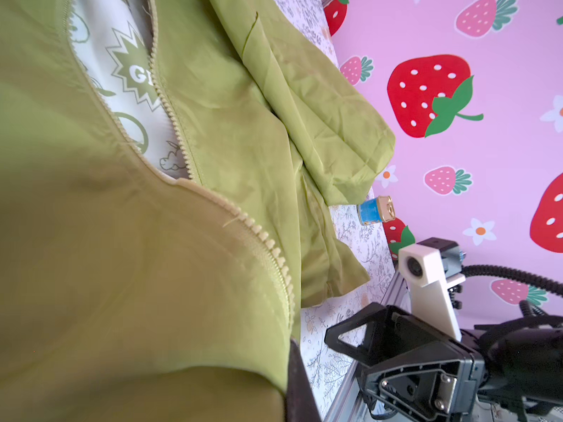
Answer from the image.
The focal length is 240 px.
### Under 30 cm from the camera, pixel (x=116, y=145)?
yes

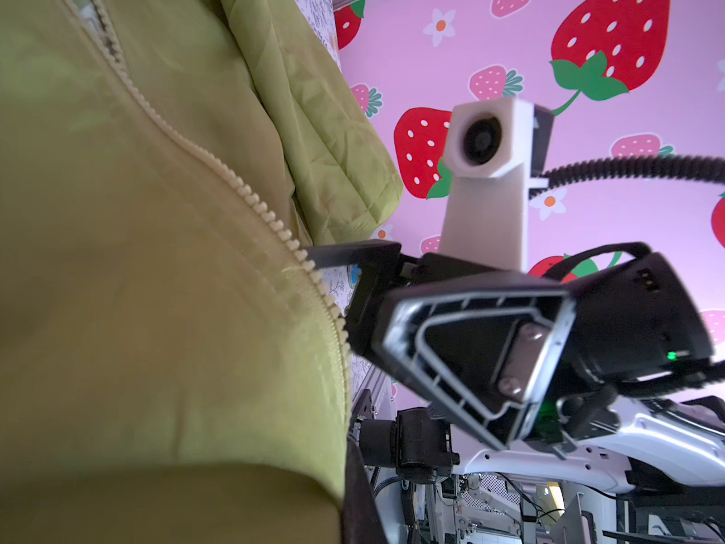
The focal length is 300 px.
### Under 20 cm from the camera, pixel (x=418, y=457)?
no

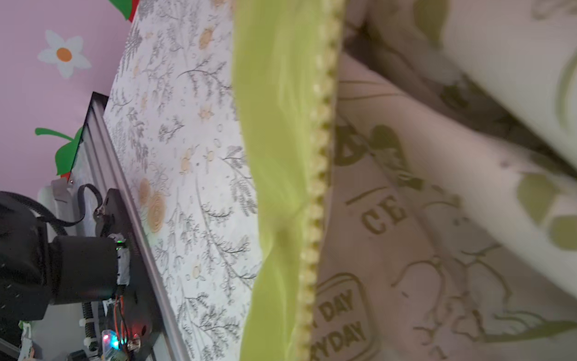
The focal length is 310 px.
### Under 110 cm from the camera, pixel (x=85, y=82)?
yes

